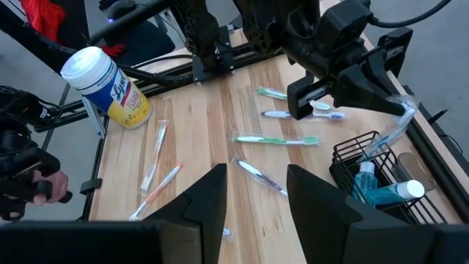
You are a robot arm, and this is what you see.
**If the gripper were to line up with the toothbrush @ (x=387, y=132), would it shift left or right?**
right

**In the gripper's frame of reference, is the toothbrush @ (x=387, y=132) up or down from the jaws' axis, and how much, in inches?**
down: 2.0 inches

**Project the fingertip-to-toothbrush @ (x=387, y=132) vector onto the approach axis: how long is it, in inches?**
around 7.3 inches

